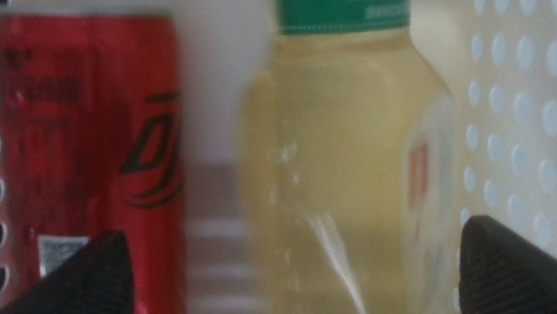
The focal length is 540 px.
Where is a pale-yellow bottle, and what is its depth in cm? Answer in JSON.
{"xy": [349, 162], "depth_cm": 20.4}
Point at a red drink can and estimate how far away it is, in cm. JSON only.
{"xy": [94, 139], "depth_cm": 18.3}
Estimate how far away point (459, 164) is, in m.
0.215
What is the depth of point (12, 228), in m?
0.191
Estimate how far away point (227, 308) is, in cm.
22.7
